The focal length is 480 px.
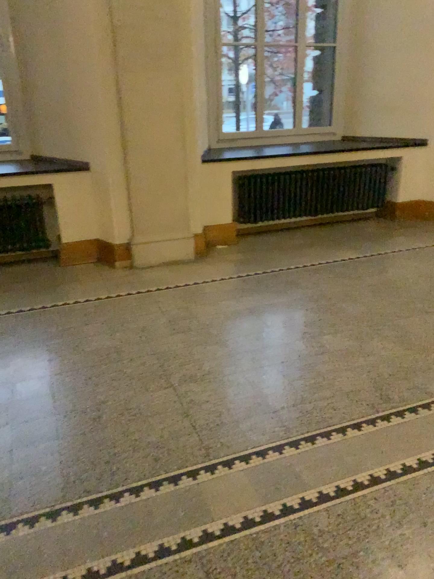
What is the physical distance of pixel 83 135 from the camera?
4.30 m

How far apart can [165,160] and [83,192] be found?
831 mm

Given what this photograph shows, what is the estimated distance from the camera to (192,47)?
4.16 metres

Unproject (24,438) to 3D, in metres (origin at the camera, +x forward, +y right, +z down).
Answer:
(2.19, -0.88, 0.71)

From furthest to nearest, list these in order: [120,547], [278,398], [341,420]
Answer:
[278,398] > [341,420] > [120,547]

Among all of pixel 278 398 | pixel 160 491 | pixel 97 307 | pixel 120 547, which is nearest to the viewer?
pixel 120 547

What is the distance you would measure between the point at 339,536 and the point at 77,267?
3.50 m

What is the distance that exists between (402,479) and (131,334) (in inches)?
73.5

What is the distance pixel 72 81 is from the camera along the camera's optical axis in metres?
4.20

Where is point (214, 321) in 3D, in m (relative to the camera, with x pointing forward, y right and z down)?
(3.32, -0.01, 0.26)

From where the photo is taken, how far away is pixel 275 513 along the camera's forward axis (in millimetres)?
1769

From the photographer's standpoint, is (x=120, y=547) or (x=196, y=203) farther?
(x=196, y=203)

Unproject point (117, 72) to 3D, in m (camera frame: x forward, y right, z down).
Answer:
(3.94, -0.81, -1.74)

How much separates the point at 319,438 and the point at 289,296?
165 cm

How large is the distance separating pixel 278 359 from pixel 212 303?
95cm

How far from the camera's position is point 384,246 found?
4.87m

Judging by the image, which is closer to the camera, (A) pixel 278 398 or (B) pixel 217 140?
(A) pixel 278 398

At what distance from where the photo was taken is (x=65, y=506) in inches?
71.5

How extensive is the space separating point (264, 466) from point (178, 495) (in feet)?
1.26

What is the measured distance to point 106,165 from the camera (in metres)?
4.22

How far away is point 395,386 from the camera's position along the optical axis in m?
2.53

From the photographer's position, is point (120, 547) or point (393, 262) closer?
point (120, 547)

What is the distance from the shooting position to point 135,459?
206 centimetres
